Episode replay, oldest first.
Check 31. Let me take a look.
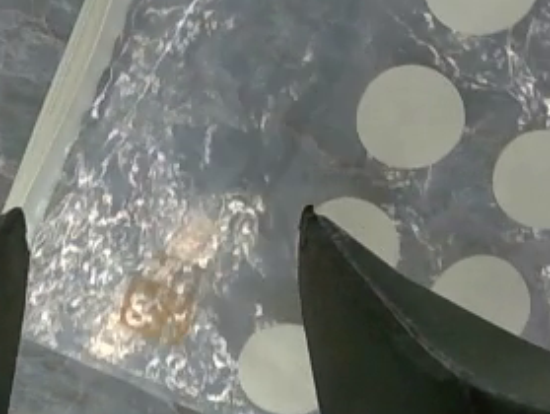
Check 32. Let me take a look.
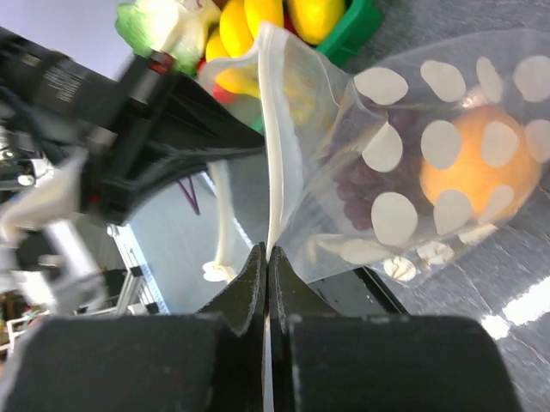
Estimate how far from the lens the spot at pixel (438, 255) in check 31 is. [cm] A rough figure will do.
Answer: 24 cm
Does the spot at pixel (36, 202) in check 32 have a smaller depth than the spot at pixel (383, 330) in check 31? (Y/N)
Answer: N
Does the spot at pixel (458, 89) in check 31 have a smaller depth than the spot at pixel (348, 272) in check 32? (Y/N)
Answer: Y
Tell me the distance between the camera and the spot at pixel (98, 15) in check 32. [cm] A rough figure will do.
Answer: 64 cm
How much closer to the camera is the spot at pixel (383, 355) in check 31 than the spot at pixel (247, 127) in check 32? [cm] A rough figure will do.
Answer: 15 cm
